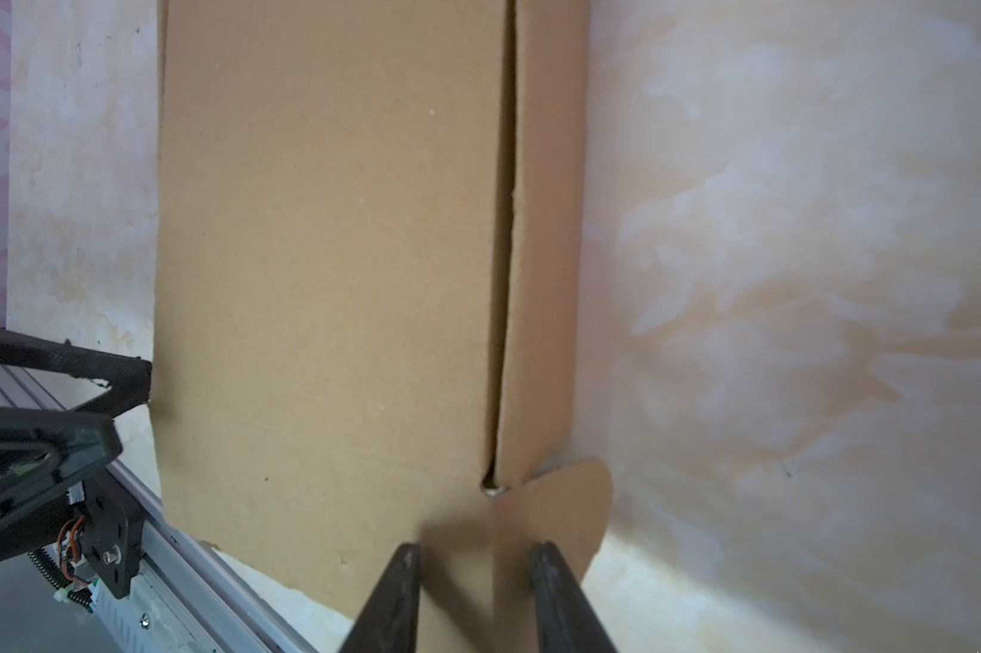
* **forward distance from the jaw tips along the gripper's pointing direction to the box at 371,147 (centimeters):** 4.9
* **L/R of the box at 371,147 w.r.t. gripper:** left
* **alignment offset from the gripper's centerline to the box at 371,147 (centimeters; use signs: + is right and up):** [-2.4, 8.2]
